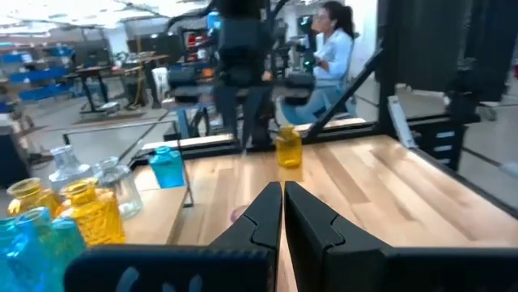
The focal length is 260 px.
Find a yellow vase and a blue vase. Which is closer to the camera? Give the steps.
Yellow vase: at (33, 197), depth: about 33.6 cm
Blue vase: at (166, 163), depth: about 57.3 cm
Comparison: 33.6 < 57.3
Closer: yellow vase
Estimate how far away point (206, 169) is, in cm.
68.4
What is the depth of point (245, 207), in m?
0.507
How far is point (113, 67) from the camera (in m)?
4.783
